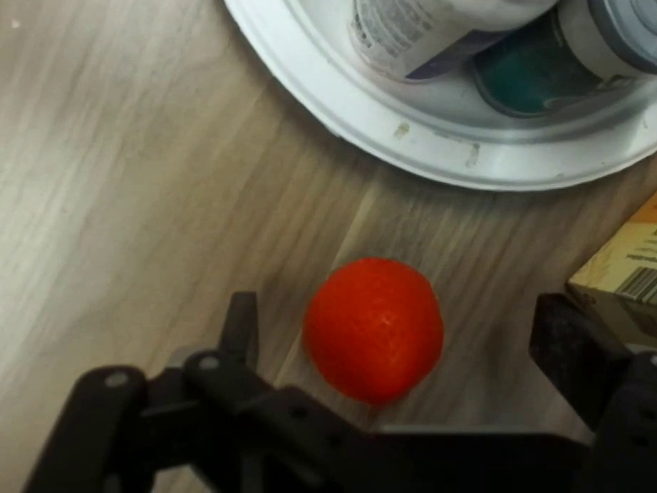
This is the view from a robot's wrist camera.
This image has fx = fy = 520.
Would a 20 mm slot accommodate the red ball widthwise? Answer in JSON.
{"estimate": false}
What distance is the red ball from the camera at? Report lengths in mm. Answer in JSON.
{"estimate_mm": 146}
